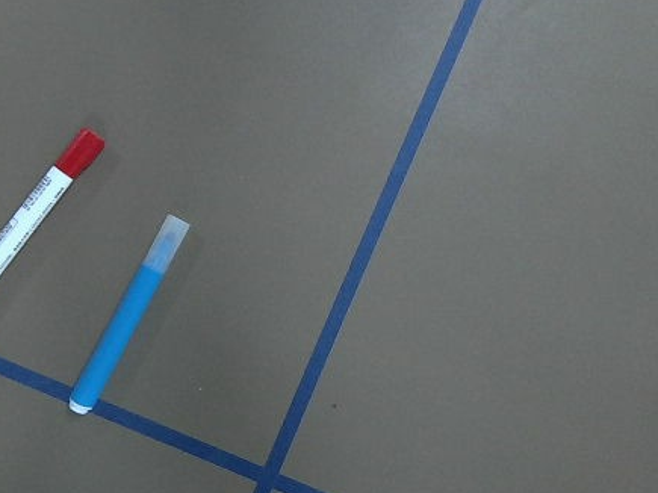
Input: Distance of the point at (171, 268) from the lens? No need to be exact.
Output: 43cm
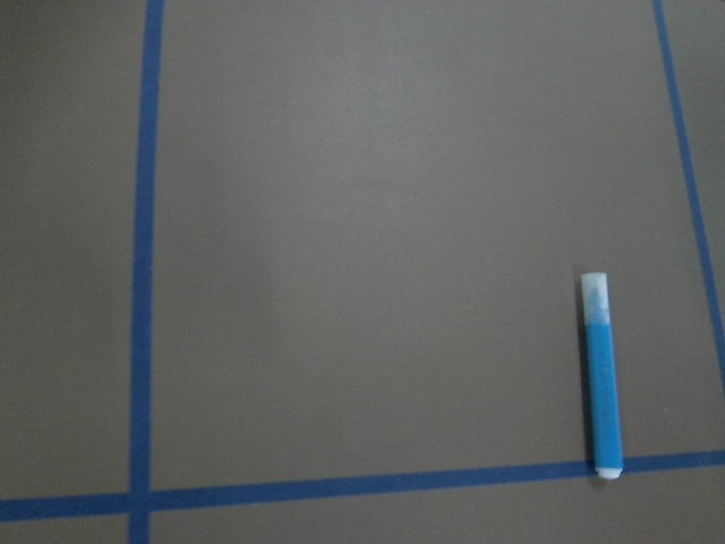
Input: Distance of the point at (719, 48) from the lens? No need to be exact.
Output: 46cm
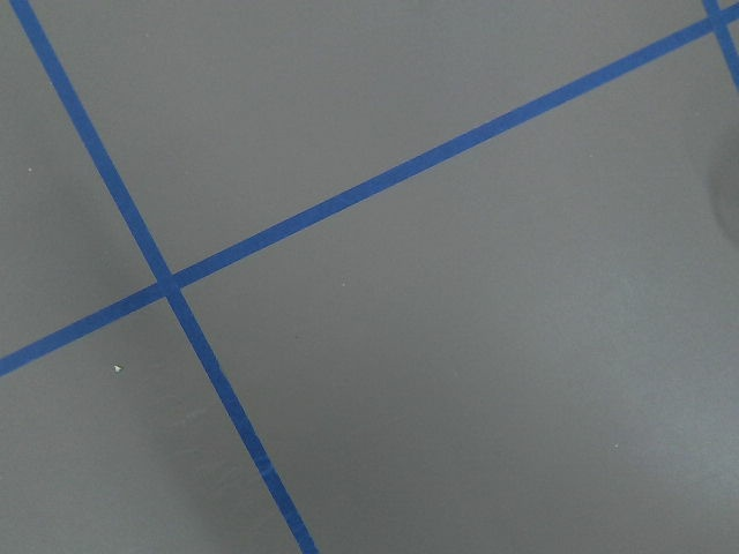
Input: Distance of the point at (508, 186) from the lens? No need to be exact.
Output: 35cm
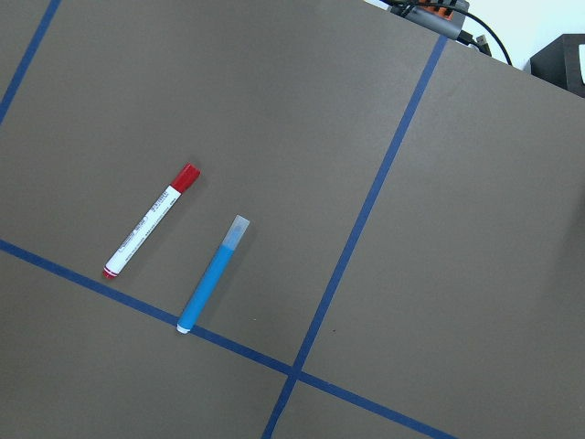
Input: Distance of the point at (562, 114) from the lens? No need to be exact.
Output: 47cm
